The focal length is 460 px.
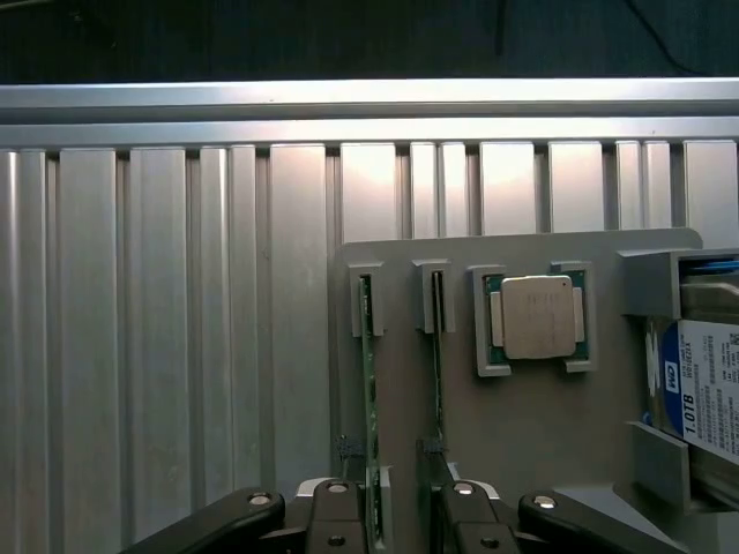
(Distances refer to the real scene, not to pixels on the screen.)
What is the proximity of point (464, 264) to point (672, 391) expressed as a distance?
12.1 cm

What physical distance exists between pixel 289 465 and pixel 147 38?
1.186 m

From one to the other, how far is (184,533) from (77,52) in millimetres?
1331

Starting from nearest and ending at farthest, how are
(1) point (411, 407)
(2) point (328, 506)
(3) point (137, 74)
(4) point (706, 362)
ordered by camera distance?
1. (2) point (328, 506)
2. (4) point (706, 362)
3. (1) point (411, 407)
4. (3) point (137, 74)

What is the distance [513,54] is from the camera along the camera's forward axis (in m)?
1.123

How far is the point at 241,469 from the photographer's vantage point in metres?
0.251

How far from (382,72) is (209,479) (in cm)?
106.6

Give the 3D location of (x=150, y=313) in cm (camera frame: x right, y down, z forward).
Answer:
(-12.2, 1.7, 25.3)

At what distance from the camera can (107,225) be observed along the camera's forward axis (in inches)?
10.00

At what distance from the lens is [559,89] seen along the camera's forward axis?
26.0 cm

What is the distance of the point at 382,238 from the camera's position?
256 mm

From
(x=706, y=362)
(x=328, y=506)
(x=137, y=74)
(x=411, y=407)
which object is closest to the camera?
(x=328, y=506)

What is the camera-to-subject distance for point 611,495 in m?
0.244

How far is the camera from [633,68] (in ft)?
3.736

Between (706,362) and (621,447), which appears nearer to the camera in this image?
(706,362)

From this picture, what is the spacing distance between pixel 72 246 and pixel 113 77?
104.6cm

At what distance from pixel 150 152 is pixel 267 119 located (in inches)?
2.70

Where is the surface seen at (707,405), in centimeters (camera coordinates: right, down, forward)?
(15.3, 5.6, 20.3)

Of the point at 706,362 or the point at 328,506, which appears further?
the point at 706,362

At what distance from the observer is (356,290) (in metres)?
0.229

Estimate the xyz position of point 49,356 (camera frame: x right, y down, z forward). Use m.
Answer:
(-0.179, 0.041, 0.252)

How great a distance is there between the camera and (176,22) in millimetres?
1088

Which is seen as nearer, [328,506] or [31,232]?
[328,506]
